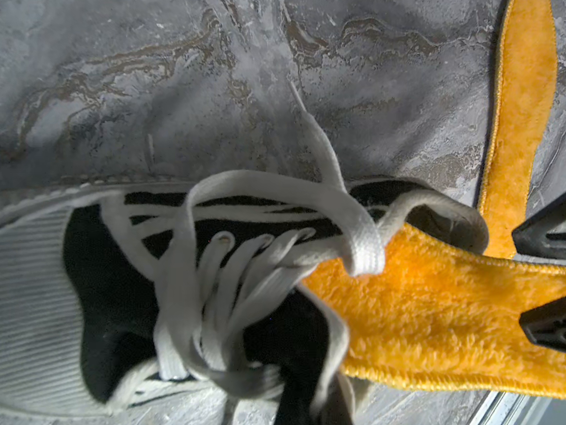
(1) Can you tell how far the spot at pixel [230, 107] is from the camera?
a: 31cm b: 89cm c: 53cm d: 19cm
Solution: d
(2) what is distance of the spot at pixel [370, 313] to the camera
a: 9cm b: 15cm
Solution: b
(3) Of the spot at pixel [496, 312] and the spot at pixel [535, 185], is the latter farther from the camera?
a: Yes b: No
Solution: a
